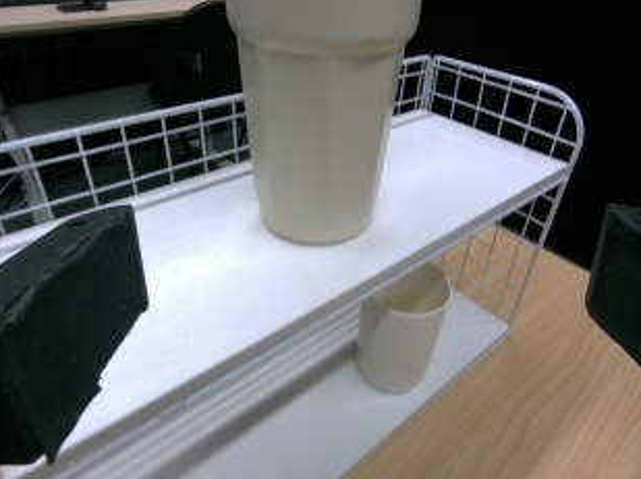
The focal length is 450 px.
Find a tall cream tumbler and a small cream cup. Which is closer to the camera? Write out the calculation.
Tall cream tumbler: at (326, 115), depth ~ 20.3 cm
Small cream cup: at (399, 341), depth ~ 34.3 cm
Depths: 20.3 < 34.3
Closer to the camera: tall cream tumbler
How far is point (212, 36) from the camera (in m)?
1.25
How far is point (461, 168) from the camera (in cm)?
33.7
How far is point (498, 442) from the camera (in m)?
0.37
